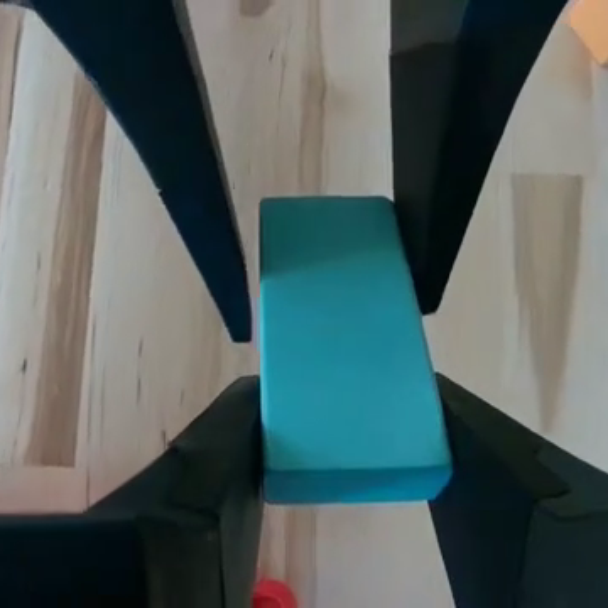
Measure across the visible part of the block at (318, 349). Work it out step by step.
True span ≈ 2.7 cm
Endpoints: (261, 352), (426, 346)
Apparent span = √((426 - 261)² + (352 - 346)²) = 165 px
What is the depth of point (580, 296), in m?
0.231
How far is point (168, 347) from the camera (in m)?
0.230
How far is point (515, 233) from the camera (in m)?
0.236
